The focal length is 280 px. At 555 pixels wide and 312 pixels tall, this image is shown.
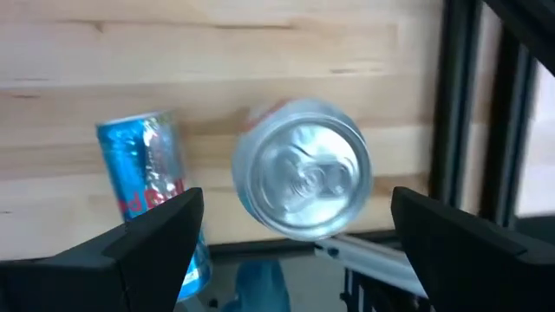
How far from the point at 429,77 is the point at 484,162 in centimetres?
11.1

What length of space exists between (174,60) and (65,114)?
0.311ft

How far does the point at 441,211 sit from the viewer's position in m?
0.08

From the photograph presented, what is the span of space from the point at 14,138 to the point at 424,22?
13.42 inches

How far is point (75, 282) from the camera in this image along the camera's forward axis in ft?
0.16

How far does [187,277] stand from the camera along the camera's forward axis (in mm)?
202

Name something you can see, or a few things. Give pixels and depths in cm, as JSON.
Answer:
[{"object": "upright silver Coke can", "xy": [303, 177], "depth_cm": 14.6}, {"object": "black rail", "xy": [460, 104], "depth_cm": 25.3}]

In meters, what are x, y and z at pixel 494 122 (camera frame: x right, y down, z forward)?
(0.213, -0.033, 0.275)

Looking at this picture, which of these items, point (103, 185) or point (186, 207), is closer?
point (186, 207)

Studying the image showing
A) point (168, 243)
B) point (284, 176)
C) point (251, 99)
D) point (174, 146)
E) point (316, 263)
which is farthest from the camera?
point (316, 263)

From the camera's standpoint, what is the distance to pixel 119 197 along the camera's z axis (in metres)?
0.19

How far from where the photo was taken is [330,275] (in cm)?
27.5

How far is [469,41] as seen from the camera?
23.6cm

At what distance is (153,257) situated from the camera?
0.236 ft

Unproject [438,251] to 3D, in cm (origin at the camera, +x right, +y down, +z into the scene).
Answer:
(4.6, 2.7, 8.0)

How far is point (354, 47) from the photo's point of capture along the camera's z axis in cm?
23.2

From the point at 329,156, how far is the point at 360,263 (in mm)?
145
